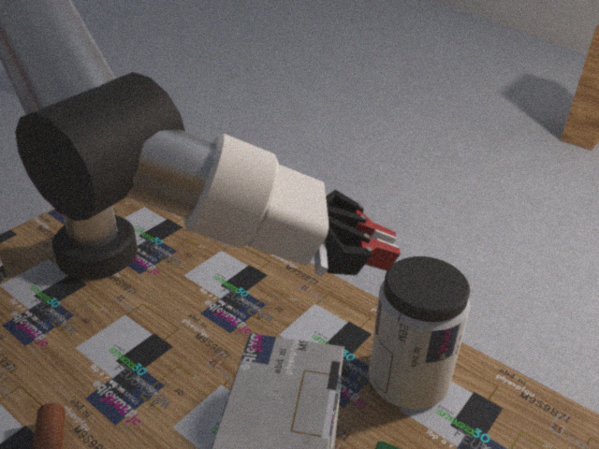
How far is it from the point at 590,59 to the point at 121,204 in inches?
82.44

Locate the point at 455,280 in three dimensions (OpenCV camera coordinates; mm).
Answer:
(141, 51, 544)

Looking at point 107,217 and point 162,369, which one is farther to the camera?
point 107,217

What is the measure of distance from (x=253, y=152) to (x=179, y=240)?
0.408m

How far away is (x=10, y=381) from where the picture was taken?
608mm

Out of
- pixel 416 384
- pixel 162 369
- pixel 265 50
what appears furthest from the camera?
pixel 265 50

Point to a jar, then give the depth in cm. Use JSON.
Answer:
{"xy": [418, 331], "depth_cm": 52.3}

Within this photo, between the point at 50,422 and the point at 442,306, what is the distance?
36.5cm

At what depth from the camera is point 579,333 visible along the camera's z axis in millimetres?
1633

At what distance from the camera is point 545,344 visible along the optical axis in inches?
62.86

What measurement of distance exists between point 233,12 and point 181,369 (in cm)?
360.6

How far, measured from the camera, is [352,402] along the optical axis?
1.956ft

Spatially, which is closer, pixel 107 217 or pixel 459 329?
pixel 459 329

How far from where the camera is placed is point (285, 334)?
66.9 cm

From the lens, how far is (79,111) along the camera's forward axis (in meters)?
0.372

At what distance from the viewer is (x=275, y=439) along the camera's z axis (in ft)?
1.118

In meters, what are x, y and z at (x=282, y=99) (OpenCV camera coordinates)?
(-0.081, -0.586, 2.815)

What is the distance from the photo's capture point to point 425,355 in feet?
1.770
